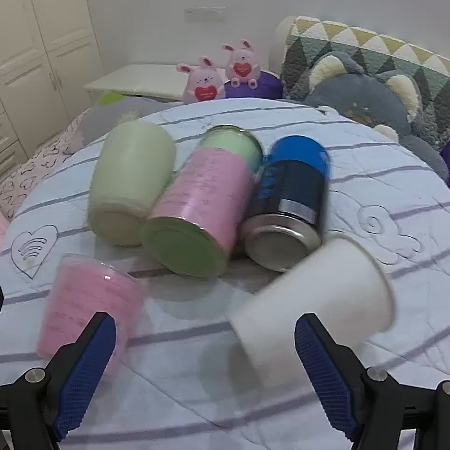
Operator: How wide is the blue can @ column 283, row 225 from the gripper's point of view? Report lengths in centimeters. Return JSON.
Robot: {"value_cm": 5.5}
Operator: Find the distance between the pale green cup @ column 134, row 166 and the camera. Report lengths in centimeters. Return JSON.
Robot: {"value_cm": 23.3}
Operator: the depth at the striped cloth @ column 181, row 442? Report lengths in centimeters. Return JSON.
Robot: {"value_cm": 14.6}
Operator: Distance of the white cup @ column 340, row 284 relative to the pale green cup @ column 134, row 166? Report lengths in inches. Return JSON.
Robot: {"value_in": 7.2}
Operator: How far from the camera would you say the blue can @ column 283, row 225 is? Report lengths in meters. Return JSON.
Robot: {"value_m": 0.185}
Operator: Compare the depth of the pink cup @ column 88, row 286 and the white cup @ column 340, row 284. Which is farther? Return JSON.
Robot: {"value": "pink cup"}
